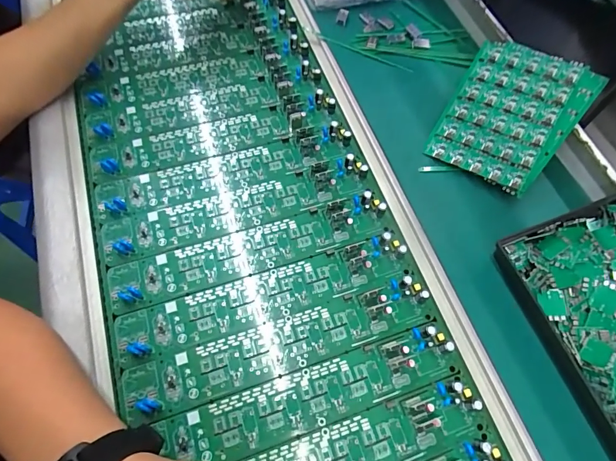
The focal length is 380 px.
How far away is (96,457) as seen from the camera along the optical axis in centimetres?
21.7

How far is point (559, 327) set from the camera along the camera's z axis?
13.10 inches

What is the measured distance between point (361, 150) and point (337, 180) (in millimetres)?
51

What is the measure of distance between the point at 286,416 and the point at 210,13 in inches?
21.61

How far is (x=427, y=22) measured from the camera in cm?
55.5

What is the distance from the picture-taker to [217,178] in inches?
16.63

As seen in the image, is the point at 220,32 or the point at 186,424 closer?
the point at 186,424

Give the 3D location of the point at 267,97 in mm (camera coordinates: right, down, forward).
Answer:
(-52, -171, 485)

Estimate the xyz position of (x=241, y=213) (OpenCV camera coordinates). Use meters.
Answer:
(-0.071, -0.018, 0.405)

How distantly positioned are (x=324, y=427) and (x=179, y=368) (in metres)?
0.14

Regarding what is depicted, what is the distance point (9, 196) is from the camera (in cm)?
80.8

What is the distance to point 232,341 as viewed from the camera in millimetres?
345

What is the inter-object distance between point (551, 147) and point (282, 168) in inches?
11.41

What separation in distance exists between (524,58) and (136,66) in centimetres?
48.0

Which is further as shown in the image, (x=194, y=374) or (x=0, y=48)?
(x=0, y=48)

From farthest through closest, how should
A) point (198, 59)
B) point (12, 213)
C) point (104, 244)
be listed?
point (12, 213), point (198, 59), point (104, 244)

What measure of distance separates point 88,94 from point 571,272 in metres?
0.55

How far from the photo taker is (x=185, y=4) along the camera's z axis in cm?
55.8

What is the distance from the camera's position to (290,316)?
358mm

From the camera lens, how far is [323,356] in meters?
0.34

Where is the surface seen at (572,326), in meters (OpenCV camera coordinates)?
(0.232, 0.084, 0.331)

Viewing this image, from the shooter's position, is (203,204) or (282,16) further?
(282,16)

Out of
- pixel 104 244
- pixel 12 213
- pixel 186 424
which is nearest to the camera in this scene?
pixel 186 424
